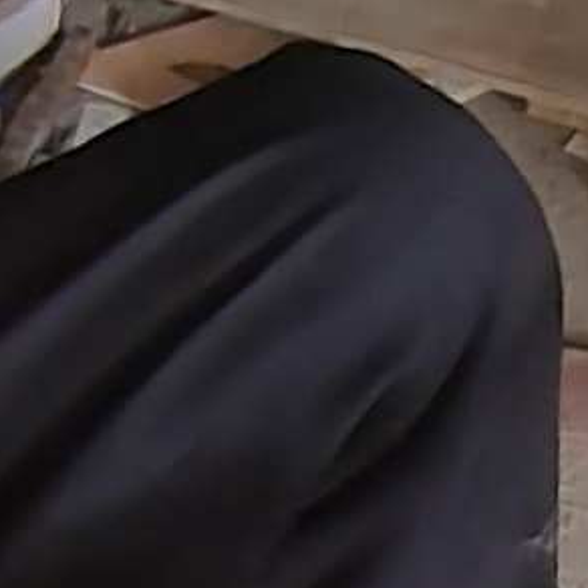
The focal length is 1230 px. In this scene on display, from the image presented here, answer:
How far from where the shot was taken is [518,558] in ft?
1.787

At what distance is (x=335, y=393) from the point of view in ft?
1.112

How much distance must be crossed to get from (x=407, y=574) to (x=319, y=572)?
4.7 cm

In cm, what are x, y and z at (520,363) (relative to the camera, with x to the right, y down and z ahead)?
(7.0, 2.1, 38.4)

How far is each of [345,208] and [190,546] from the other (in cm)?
13.2

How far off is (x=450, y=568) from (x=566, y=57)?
26.86 inches

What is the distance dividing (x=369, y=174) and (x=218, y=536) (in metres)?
0.132

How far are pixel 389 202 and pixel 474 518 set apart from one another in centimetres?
17.7

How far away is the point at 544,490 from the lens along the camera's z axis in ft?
1.668

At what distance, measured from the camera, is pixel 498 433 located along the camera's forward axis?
1.360 feet

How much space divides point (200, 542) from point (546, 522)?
0.643 ft

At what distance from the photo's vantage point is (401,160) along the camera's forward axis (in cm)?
33.1

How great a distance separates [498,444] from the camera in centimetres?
42.0

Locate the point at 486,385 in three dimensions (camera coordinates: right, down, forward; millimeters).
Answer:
(57, 27, 371)

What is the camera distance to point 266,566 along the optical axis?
0.405m

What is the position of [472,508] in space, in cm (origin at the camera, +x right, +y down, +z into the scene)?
(6.4, 7.8, 45.1)

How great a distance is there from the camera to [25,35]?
1036mm

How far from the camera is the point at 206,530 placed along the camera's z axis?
38.4 cm
